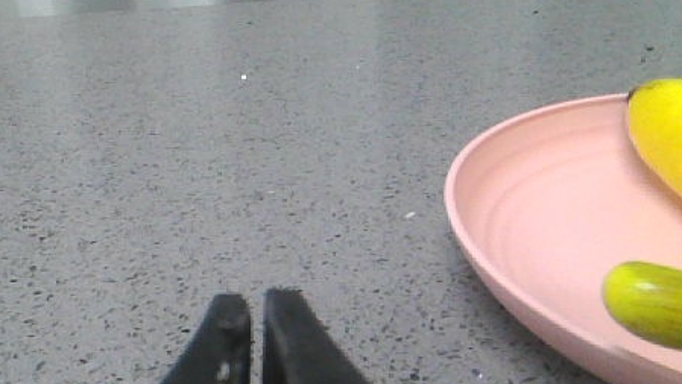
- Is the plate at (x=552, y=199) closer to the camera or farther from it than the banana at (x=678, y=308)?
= farther
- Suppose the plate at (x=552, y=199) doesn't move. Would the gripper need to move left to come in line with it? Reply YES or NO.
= NO.
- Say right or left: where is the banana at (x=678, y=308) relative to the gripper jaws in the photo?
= right
